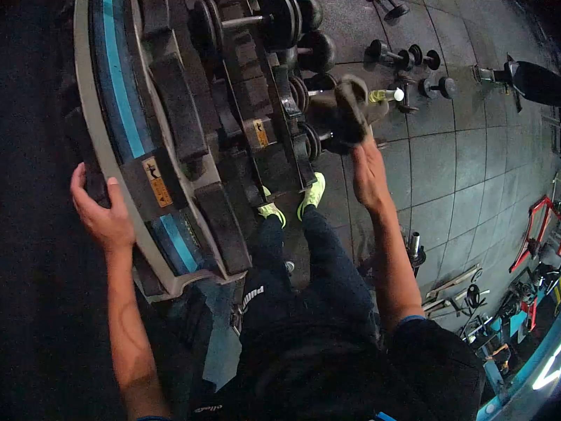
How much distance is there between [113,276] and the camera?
0.789ft

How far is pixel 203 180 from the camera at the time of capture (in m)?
0.320

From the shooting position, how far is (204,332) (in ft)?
2.479

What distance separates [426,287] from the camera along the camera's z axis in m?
1.788

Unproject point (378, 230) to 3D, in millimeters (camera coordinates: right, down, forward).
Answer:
(174, 34, 356)

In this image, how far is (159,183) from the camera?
0.310m

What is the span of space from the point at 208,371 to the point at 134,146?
0.775m

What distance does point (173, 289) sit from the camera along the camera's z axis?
34.9 cm

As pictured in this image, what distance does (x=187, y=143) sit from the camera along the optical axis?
0.264 m

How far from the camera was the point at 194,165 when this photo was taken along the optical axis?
0.993 ft

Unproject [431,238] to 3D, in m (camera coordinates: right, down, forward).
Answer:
(1.309, 0.232, 1.524)

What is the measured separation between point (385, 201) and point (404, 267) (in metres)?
0.118

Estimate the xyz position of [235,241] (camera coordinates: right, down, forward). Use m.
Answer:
(-0.073, 0.051, 0.347)

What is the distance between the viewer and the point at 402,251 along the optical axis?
0.328 m
